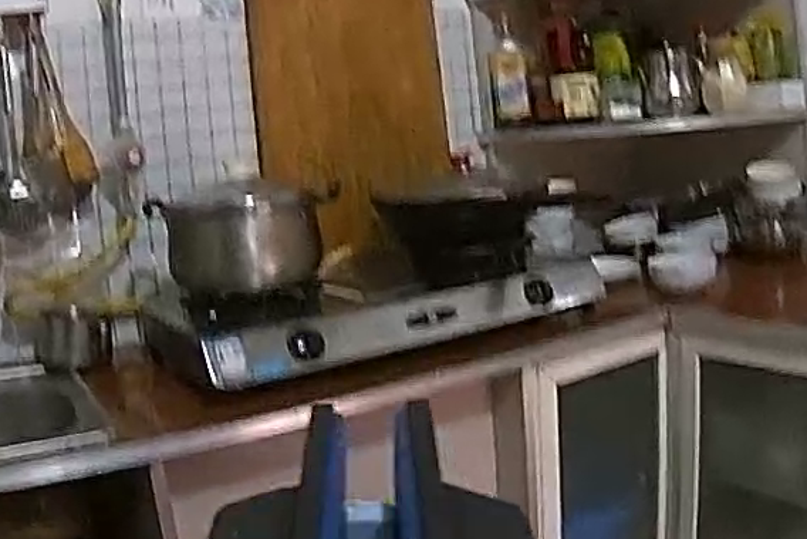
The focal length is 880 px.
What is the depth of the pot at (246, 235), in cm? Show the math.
Actual size ≈ 23.5 cm
Opposite edges: (169, 245), (319, 230)
Size in the image = √((319 − 169)² + (245 − 230)²) = 151 px
Depth = focal length × actual size / size in the image = 880 × 23.5 / 151 = 137.0 cm
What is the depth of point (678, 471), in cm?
147.1
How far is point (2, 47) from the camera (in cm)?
144.7
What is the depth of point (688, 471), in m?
1.455
